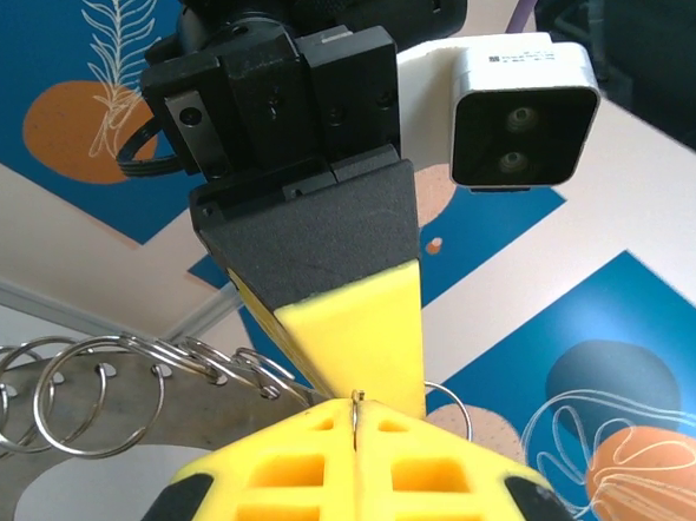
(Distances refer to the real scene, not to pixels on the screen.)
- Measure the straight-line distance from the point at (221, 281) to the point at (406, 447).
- 91.6 cm
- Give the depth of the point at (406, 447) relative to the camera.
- 7.2 cm
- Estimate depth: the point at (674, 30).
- 217.5 cm
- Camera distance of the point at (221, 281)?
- 94.8 cm
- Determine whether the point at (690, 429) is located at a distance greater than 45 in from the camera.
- nope
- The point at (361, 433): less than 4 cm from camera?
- nope
